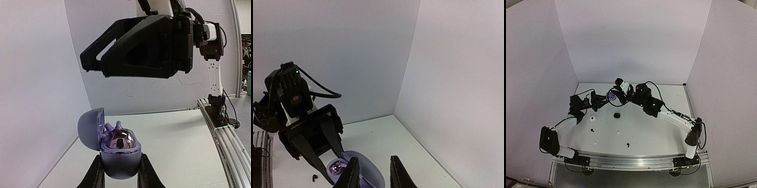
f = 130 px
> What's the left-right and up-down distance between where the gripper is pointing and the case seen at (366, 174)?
left 8 millimetres; down 34 millimetres
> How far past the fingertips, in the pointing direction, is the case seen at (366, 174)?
approximately 9 millimetres
